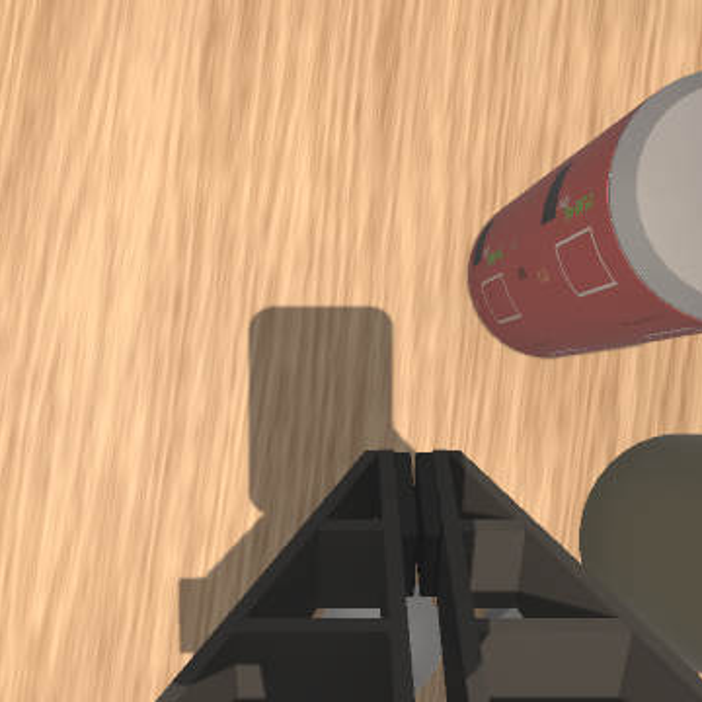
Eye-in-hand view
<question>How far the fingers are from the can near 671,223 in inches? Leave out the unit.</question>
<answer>3.9</answer>
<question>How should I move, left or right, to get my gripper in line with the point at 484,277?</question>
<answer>right</answer>
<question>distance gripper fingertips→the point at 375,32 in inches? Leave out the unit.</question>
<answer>9.3</answer>
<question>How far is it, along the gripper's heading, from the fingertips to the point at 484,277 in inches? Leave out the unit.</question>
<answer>6.7</answer>
